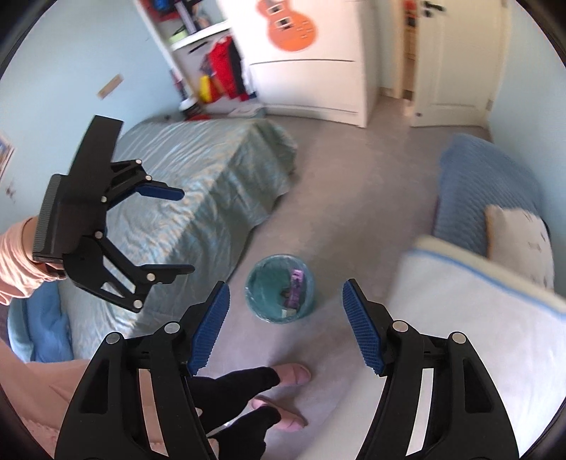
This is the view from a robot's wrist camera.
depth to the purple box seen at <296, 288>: 824 mm
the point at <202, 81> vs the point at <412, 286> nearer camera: the point at <412, 286>
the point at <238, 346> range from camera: 884 mm
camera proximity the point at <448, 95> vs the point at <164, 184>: the point at <164, 184>
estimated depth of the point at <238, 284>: 1017 mm
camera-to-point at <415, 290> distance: 175 mm
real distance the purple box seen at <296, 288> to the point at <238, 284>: 334 mm
